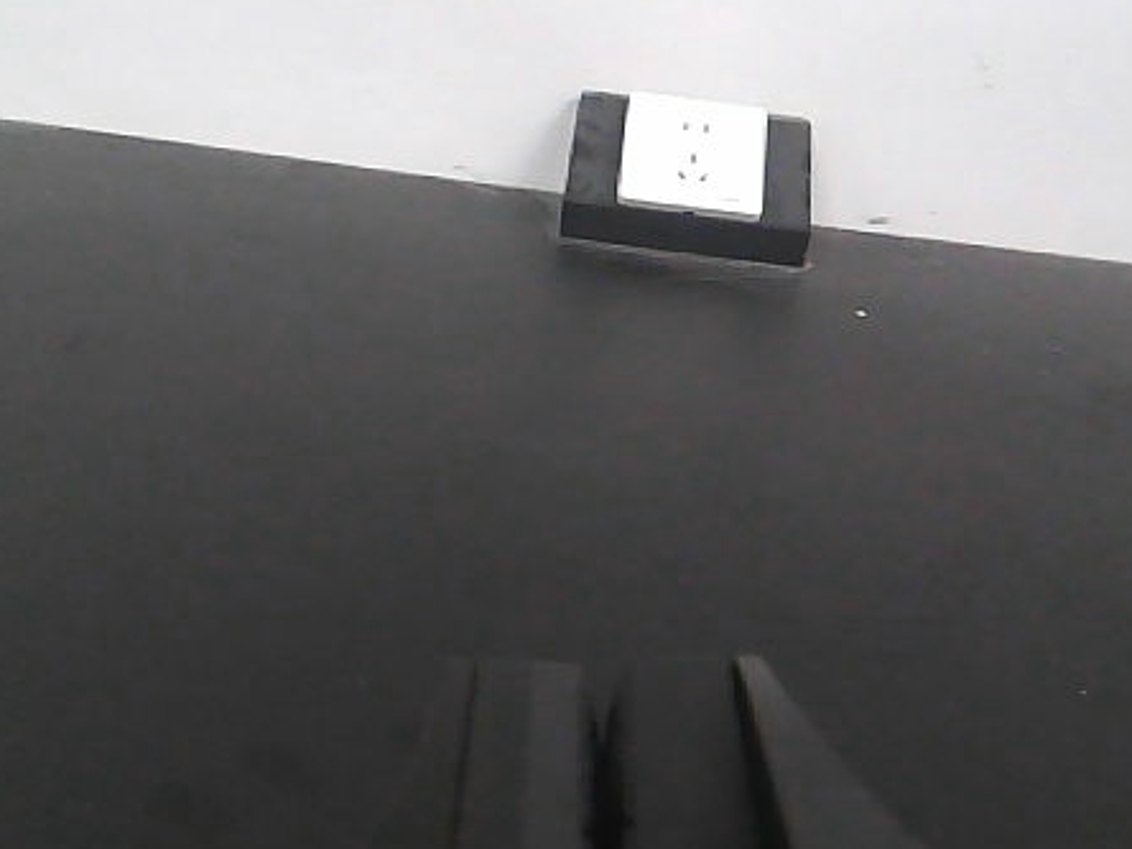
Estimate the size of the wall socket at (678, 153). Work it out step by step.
Actual size: about 8.7 cm
Edges: (622, 146), (763, 165)
Size in pixels = sqrt((763 - 622)^2 + (165 - 146)^2) = 142 px
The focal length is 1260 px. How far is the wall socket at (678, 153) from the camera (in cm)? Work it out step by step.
Depth = focal length * actual size / size in pixels = 1260 * 8.7 / 142 = 77.2 cm
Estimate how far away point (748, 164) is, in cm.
76.8
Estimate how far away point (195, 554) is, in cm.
42.4
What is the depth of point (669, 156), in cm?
76.4
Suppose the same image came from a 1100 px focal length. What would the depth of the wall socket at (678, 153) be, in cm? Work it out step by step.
Depth = focal length * actual size / size in pixels = 1100 * 8.7 / 142 = 67.4 cm
